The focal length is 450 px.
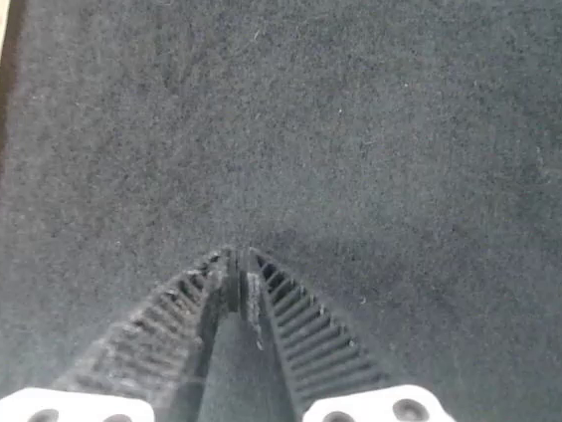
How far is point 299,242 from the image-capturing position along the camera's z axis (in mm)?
137

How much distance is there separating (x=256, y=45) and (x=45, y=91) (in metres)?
0.065

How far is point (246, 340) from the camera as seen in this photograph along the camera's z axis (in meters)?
0.133

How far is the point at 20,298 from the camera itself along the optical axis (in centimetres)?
13.0

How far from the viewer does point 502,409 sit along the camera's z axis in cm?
13.9

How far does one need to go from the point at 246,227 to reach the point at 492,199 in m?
0.077

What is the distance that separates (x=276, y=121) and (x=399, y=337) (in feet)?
0.247

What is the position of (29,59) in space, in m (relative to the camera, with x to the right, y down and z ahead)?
(-0.076, -0.046, 0.134)

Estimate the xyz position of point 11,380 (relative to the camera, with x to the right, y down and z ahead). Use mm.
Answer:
(-78, 49, 130)

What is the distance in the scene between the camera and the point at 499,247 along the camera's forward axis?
141 mm

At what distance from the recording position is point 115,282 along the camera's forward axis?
5.23 inches

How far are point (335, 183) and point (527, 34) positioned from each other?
79 millimetres

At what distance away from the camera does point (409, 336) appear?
13.8 centimetres

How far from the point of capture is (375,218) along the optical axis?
14.0 cm

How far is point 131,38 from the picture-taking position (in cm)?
13.7

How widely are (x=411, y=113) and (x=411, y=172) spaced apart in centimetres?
1.8

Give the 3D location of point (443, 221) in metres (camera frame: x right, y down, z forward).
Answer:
(0.050, 0.003, 0.141)

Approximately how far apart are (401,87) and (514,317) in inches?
3.09
